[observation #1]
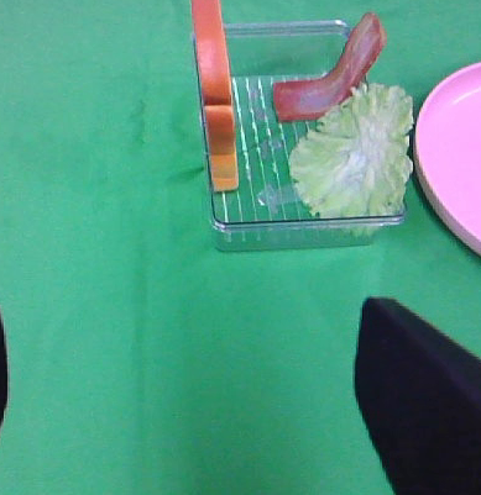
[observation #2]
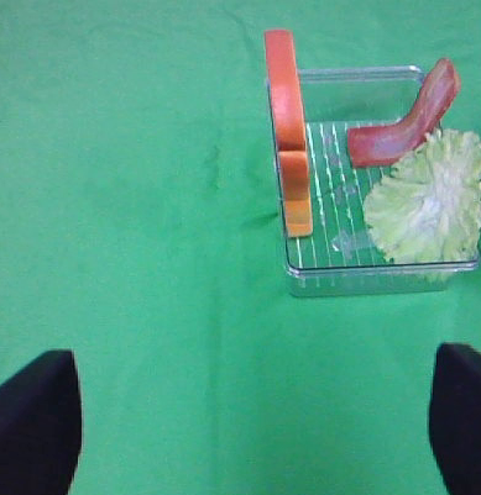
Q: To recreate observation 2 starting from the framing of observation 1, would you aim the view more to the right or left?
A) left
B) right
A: A)
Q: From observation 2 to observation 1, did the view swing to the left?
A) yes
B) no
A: B)
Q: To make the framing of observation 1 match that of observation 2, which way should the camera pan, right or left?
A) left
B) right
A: A)
